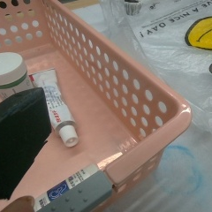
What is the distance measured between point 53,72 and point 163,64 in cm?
15.5

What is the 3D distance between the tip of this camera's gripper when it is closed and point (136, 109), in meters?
0.063

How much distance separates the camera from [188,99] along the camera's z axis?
0.227 metres

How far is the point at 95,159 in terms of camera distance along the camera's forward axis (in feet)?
0.607

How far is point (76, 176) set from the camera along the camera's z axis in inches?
5.75

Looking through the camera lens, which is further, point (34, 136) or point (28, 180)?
point (28, 180)

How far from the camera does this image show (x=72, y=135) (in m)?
0.185

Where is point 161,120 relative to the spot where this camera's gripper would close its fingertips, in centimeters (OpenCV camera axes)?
(2.0, 1.5, 3.4)

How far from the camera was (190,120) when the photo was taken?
0.107 metres

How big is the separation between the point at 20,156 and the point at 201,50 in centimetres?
30.3

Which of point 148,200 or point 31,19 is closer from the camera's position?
point 148,200

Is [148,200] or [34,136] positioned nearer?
[34,136]

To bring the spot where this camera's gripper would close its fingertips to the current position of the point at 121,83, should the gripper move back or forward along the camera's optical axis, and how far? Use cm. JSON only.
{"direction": "forward", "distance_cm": 6.6}

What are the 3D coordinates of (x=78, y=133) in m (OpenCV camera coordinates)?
(-0.028, 0.029, 0.207)

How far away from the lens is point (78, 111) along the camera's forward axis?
22.7cm

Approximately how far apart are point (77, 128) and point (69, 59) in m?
0.114

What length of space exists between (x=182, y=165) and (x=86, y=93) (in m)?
0.141

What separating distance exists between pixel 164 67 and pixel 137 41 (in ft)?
0.256

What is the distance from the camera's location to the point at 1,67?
20.1 centimetres

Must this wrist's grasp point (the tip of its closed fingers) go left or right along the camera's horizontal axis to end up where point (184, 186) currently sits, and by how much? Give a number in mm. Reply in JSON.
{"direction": "right", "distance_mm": 48}

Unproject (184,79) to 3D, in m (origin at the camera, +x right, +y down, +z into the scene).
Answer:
(0.108, -0.037, 0.252)

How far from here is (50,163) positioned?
0.615 feet

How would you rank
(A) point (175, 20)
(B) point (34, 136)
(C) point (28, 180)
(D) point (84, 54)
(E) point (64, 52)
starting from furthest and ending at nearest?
(A) point (175, 20) → (E) point (64, 52) → (D) point (84, 54) → (C) point (28, 180) → (B) point (34, 136)

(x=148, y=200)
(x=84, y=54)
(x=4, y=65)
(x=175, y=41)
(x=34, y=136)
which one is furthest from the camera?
(x=175, y=41)

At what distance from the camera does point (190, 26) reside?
339 millimetres

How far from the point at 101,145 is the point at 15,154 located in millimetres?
129

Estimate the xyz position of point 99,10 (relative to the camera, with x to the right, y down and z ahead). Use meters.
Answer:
(-0.013, -0.206, 0.417)
